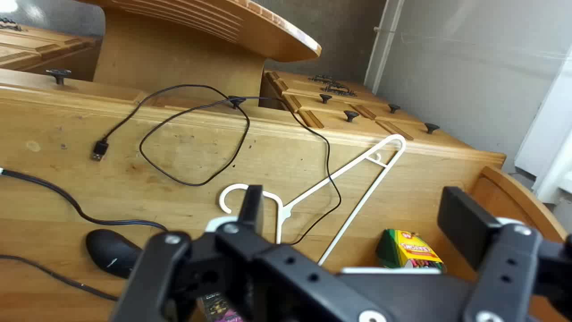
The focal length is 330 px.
Taking depth into account, the spot at (194,132) and the spot at (132,208) are 16 centimeters apart.
The picture puts the spot at (519,307) at a depth of 7 centimeters.
In the real scene, the spot at (166,50) and the spot at (178,63) are separated by 3 centimeters, point to point.
Looking through the camera, the spot at (166,50) is about 58 centimeters away.
